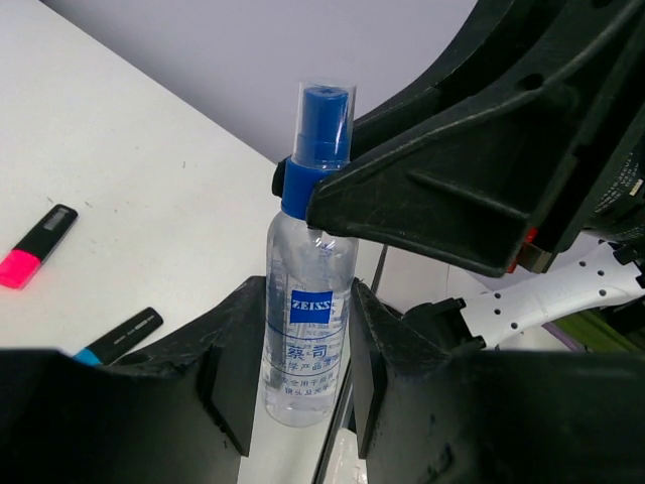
What depth would a depth sensor at the camera report for the spot at pixel column 203, row 168 (centimetres)?
Answer:
The camera is 58.1 centimeters from the spot at pixel column 203, row 168.
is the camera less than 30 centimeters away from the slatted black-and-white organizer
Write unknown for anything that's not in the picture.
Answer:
unknown
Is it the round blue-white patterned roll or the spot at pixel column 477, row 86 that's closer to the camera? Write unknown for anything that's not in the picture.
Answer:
unknown
Depth estimate for the spot at pixel column 586, row 202, please. Answer in centimetres.
Answer:
13.3 centimeters or so.
